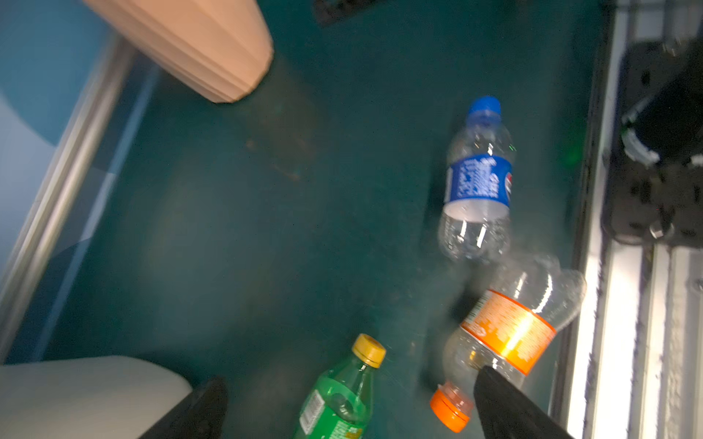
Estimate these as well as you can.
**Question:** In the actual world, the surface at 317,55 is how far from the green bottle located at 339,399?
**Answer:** 44.8 centimetres

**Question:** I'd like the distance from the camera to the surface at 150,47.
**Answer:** 31.4 centimetres

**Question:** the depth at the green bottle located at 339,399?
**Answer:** 22.4 centimetres

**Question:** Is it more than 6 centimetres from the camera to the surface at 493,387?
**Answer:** yes

